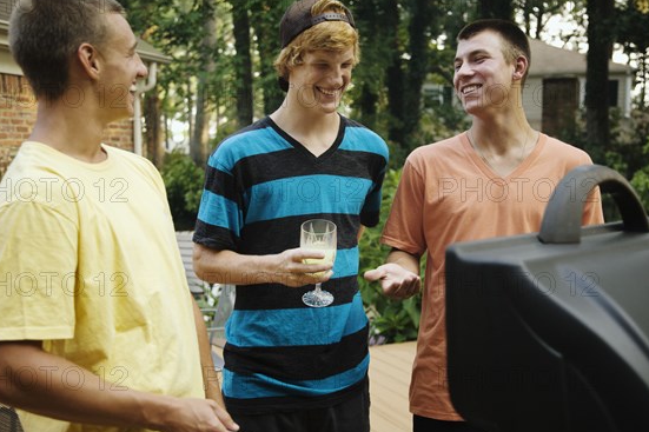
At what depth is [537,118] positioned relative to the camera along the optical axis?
24355mm

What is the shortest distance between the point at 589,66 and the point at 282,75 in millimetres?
15459

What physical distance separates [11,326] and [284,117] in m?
1.14

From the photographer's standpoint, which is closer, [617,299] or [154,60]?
[617,299]

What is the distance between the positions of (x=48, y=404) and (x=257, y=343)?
831 millimetres

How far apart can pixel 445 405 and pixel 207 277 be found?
2.51ft

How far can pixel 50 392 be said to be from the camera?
1.14 m

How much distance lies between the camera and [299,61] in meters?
2.07

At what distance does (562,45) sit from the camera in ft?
91.7

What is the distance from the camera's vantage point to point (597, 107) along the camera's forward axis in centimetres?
1549

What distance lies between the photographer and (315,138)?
2.07 m

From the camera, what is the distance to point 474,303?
0.83 meters

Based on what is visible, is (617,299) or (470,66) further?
(470,66)

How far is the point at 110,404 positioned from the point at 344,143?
117cm

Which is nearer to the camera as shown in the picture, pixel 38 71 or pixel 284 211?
pixel 38 71

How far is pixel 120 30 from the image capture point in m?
1.37

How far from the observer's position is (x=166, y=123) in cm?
4500

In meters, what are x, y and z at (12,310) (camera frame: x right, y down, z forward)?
(-0.51, 0.15, 1.11)

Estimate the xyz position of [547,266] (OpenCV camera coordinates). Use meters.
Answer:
(0.26, 0.06, 0.80)

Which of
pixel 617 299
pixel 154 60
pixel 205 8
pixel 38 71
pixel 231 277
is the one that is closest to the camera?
pixel 617 299

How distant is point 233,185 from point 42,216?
84cm

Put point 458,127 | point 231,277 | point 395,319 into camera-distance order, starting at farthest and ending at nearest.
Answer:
point 458,127
point 395,319
point 231,277

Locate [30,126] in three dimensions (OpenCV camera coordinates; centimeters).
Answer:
(-339, -103, 792)
